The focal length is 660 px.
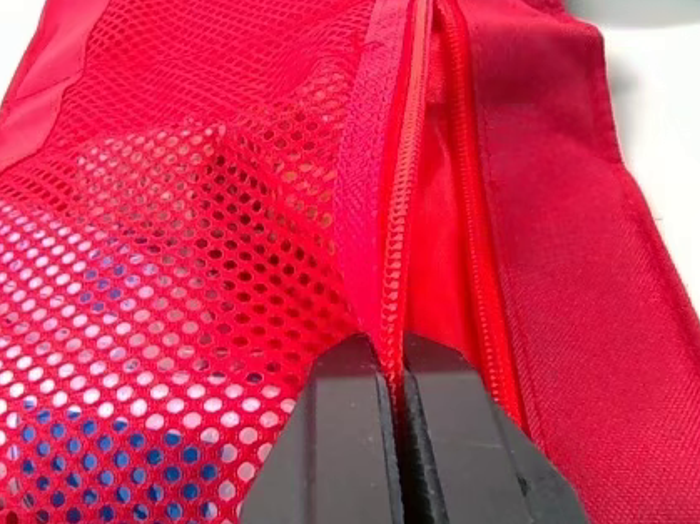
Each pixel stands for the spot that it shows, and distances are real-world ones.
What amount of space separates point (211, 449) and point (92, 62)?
12.5 centimetres

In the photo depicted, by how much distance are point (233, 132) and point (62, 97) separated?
63 mm

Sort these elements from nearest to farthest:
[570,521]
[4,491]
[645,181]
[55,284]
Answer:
[570,521] → [4,491] → [55,284] → [645,181]

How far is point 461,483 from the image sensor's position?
6.3 cm

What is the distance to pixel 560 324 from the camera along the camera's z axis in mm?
122

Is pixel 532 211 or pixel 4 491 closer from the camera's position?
pixel 4 491

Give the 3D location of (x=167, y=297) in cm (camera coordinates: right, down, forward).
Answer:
(-3.2, 0.6, 11.5)

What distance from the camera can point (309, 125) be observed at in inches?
5.29

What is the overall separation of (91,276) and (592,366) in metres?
0.094

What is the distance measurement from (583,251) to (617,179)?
25 millimetres

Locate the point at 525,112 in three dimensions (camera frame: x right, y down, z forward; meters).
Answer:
(0.041, -0.035, 0.155)

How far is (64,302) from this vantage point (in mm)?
118

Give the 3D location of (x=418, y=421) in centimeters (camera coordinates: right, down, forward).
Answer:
(0.7, 1.7, 7.1)

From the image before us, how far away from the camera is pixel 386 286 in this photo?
96 mm

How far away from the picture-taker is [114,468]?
0.097 meters

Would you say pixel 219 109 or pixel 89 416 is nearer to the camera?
pixel 89 416

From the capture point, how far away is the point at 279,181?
0.417ft

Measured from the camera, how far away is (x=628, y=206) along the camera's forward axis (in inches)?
5.81

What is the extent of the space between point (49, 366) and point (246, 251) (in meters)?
0.040

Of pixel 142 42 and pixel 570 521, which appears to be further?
pixel 142 42

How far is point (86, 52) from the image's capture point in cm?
17.9

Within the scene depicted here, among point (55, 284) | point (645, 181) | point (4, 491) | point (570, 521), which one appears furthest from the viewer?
point (645, 181)

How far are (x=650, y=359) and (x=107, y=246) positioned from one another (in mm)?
104
